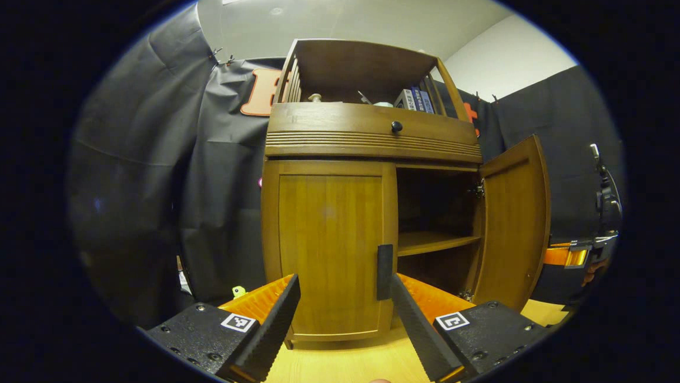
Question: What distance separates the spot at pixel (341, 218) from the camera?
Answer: 13.5 inches

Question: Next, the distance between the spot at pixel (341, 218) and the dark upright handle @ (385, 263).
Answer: 4.9 inches

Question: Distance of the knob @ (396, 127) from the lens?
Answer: 13.5 inches

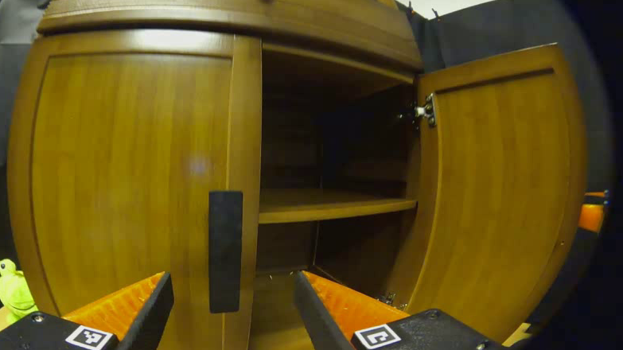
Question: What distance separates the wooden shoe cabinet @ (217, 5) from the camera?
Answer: 7.6 inches

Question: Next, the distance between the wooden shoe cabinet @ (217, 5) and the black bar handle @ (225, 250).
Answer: 10.7 inches

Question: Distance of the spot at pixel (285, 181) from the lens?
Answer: 23.8 inches

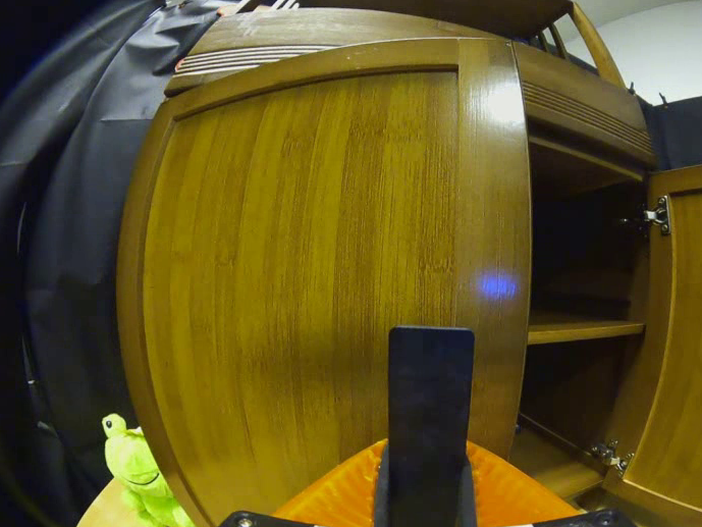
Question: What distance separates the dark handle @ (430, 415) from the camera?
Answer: 3.6 inches

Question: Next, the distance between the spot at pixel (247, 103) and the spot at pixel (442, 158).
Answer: 3.8 inches

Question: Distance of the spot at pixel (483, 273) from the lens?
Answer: 4.4 inches

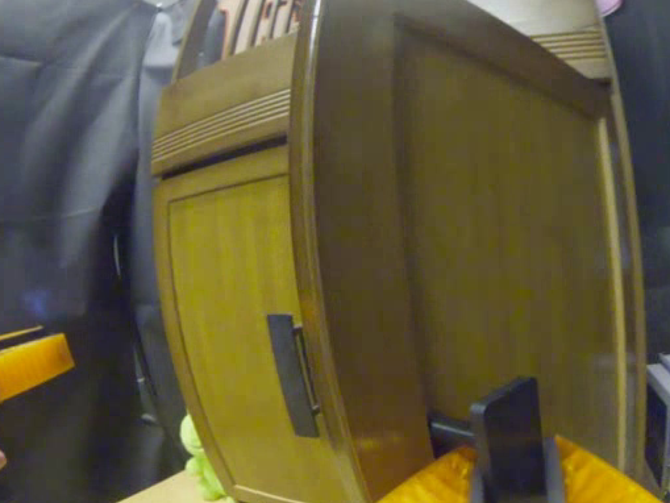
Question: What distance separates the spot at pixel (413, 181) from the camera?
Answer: 6.4 inches

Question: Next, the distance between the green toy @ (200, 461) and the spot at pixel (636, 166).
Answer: 37.8 inches

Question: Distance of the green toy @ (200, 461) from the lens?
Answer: 25.3 inches

